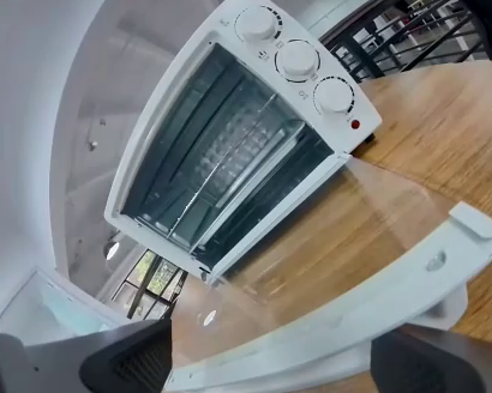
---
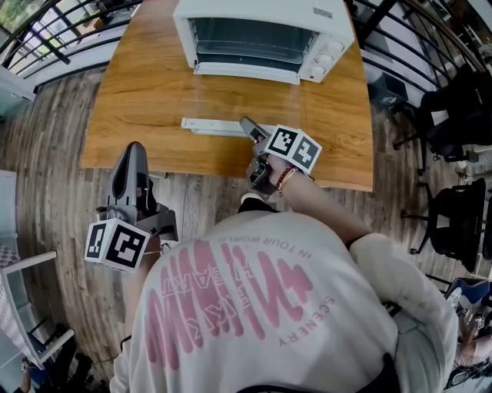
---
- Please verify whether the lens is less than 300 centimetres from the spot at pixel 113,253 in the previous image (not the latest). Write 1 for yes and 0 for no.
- 0
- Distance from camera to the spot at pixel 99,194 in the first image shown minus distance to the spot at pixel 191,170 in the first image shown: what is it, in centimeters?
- 382.3 centimetres
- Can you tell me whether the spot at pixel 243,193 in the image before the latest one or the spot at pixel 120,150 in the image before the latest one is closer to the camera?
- the spot at pixel 243,193 in the image before the latest one
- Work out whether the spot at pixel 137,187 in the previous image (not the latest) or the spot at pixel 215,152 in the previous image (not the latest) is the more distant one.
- the spot at pixel 215,152 in the previous image (not the latest)
